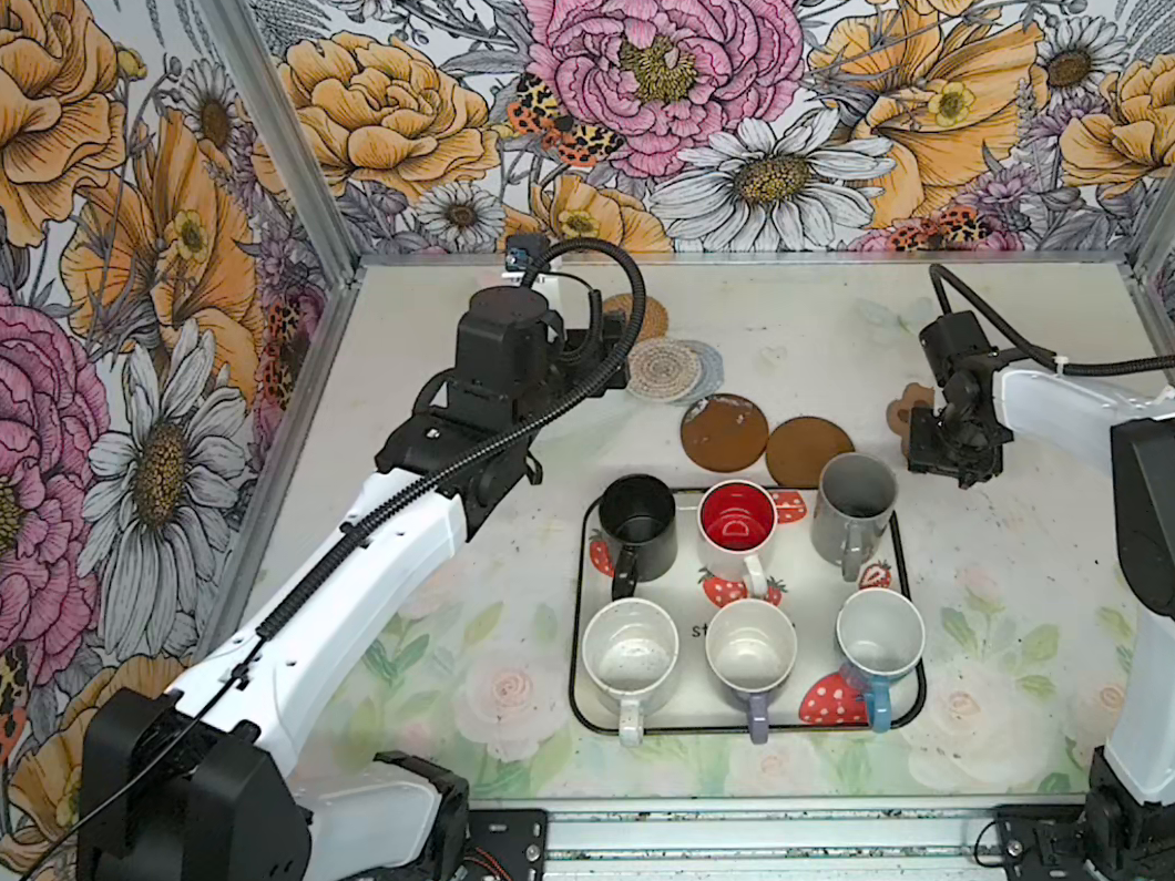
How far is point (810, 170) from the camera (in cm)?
117.3
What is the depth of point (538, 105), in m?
1.089
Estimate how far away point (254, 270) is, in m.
1.054
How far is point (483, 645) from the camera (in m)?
0.880
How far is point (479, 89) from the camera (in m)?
1.074
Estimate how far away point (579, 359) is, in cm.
67.0
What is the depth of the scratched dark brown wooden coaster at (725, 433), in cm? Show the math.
Edges: (681, 448), (769, 418)
Actual size ≈ 11.4 cm
Size in pixels = sqrt((769 - 681)^2 + (448 - 418)^2) = 93 px
Focal length ≈ 840 px
Distance from the camera = focal length * actual size / size in pixels = 840 * 11.4 / 93 = 103.0 cm
